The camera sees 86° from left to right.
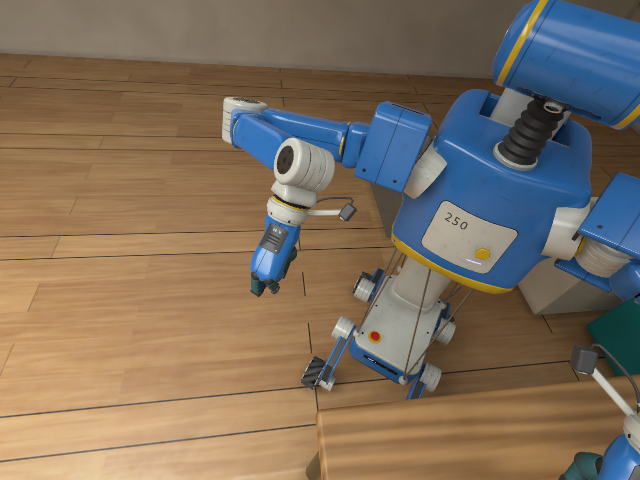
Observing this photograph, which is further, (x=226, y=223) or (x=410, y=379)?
(x=226, y=223)

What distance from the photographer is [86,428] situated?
1239 millimetres

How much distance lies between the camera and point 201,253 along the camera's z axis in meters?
1.760

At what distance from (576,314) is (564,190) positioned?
1562mm

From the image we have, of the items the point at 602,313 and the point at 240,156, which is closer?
the point at 602,313

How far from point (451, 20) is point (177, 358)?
10.841 ft

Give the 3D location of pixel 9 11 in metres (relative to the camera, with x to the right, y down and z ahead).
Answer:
(-2.279, -1.677, 2.526)

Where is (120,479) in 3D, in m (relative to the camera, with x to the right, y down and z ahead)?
(-0.672, 0.807, 1.160)

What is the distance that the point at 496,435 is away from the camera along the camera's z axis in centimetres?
68.6

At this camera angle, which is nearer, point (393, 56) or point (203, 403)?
point (203, 403)

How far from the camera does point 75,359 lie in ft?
4.524

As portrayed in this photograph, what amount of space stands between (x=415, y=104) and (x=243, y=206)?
6.075 ft

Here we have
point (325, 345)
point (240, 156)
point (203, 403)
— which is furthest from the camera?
point (240, 156)

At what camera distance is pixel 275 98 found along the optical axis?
275.8 centimetres

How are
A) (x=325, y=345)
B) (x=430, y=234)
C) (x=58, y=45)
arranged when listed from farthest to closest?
1. (x=58, y=45)
2. (x=325, y=345)
3. (x=430, y=234)

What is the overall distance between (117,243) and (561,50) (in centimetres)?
188.2

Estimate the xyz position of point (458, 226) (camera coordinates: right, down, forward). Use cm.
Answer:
(28.6, -2.8, 71.0)

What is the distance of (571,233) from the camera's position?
1.988 ft

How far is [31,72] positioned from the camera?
102.58 inches

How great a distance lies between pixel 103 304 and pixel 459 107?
1.600 m

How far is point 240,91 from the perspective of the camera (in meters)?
2.765

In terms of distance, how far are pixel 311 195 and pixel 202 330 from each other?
1201 mm

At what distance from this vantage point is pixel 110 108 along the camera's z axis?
2435mm
